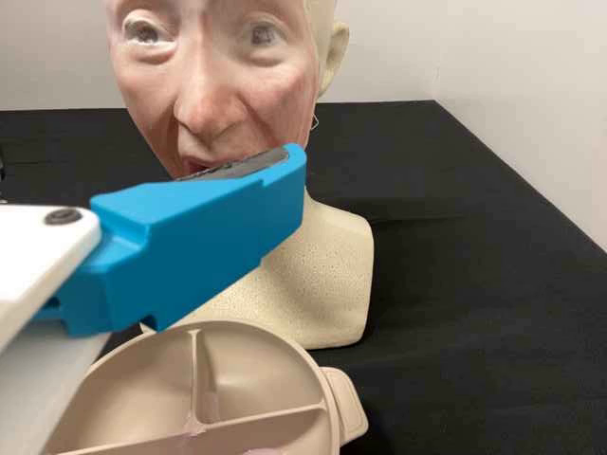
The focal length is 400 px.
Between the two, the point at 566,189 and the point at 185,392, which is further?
the point at 566,189

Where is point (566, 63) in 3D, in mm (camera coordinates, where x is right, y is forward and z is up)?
(305, 491, 189)

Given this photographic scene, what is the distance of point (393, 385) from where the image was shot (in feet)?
1.030

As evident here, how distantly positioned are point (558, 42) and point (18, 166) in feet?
2.616

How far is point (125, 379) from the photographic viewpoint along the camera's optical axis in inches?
11.43

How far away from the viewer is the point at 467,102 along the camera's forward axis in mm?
756

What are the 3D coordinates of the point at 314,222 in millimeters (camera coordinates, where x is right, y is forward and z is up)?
(4, 356, 0)

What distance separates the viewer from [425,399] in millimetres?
303

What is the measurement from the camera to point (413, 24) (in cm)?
84.5

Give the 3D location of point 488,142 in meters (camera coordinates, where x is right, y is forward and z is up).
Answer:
(0.296, 0.678, 0.131)

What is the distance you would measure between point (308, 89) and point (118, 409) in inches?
9.69

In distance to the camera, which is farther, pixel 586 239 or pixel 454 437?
pixel 586 239

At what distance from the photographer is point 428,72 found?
89.0 centimetres

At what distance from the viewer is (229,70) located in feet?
0.655

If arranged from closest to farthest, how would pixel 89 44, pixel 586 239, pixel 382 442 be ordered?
1. pixel 382 442
2. pixel 586 239
3. pixel 89 44

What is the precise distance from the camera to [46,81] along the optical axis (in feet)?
2.794

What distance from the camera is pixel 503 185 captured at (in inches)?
22.39

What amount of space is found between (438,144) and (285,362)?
523 mm

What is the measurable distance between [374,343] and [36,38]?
878mm

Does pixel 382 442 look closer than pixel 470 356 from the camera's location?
Yes

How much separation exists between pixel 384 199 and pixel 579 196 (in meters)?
0.222

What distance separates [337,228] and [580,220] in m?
0.304

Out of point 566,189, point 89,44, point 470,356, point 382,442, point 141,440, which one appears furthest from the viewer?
point 89,44
